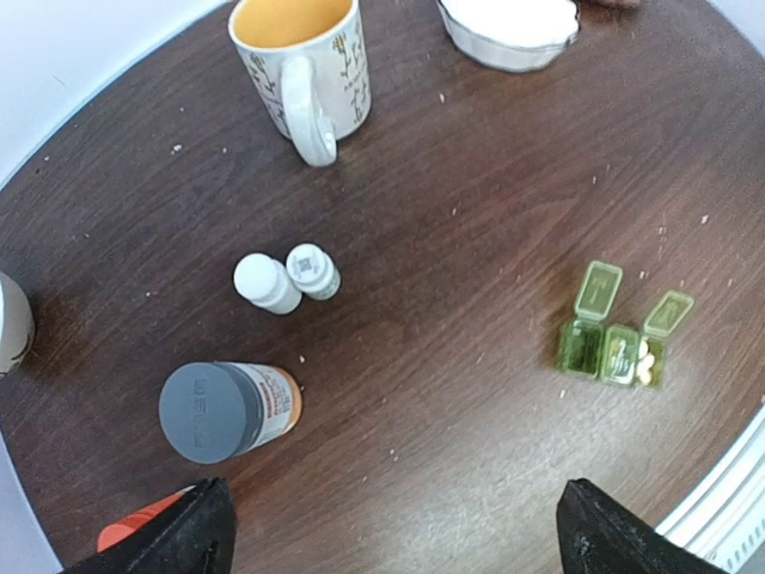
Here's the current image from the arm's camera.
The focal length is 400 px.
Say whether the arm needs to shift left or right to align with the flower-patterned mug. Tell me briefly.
Left, that's it.
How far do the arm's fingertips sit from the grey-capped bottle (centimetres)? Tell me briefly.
11.9 cm away.
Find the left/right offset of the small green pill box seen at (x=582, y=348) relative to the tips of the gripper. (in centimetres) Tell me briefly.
Probably 13.6 cm right.
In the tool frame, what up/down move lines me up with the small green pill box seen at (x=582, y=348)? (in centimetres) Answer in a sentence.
The gripper should go 5.8 cm down.
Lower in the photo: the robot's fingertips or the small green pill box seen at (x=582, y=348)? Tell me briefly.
The robot's fingertips are lower in the photo.
